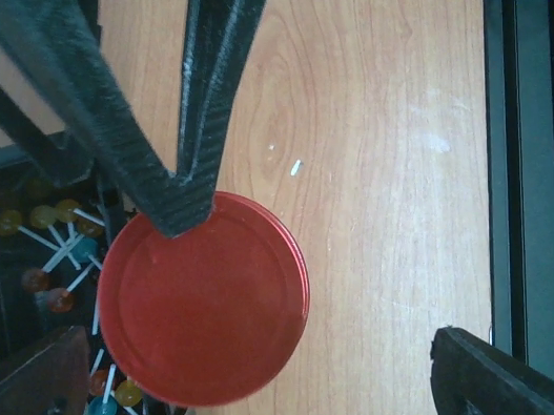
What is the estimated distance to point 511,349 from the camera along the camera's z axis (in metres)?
0.242

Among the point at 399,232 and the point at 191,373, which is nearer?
the point at 191,373

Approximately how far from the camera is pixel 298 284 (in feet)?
0.401

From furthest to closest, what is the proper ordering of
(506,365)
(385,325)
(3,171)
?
(385,325) > (3,171) > (506,365)

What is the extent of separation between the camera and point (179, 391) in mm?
118

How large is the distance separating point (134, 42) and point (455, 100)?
0.682ft

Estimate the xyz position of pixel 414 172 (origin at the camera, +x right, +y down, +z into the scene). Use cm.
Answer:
(8.3, -2.1, 25.3)

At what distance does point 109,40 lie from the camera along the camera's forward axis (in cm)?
26.3

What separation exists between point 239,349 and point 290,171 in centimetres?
14.8

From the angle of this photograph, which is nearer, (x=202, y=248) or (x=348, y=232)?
(x=202, y=248)

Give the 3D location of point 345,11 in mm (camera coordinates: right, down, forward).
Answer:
(44, -127, 265)

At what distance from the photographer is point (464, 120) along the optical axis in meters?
0.257

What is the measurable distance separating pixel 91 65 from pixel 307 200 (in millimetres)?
183

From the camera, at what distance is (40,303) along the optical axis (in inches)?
9.34

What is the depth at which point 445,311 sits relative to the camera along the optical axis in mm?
242

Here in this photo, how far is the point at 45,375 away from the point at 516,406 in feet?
0.249

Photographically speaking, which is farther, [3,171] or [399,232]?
[399,232]

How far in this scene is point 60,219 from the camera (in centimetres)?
23.5

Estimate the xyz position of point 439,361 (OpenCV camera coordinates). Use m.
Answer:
(0.032, 0.030, 0.082)

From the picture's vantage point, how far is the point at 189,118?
103 mm

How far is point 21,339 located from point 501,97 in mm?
326

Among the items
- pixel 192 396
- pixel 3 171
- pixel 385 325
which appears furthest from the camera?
pixel 385 325

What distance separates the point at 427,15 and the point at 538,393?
259 millimetres
